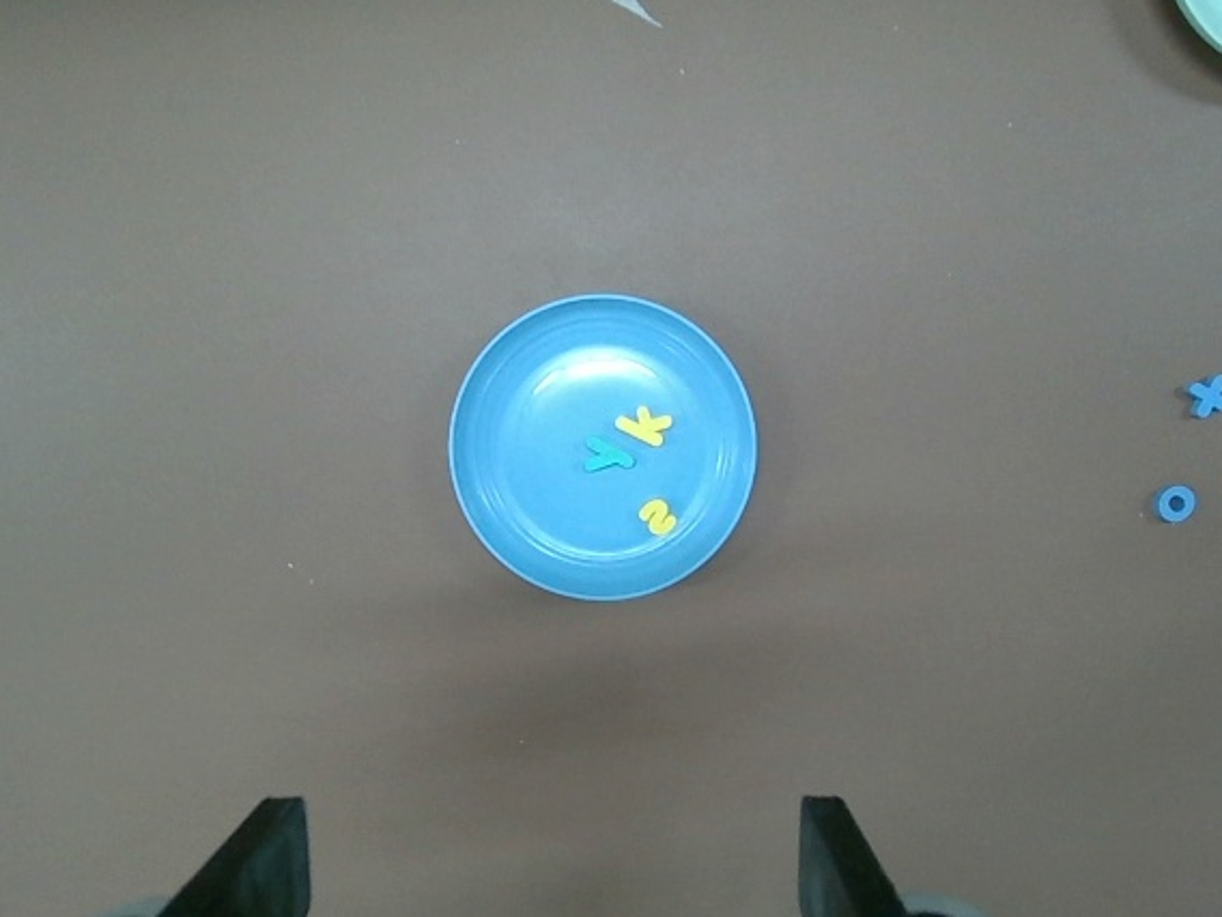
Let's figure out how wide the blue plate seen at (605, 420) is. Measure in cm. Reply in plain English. Width-wise, the blue plate seen at (605, 420) comes in at 19.6cm.
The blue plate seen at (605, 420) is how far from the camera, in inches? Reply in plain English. The camera sees the blue plate seen at (605, 420) at a depth of 21.7in.
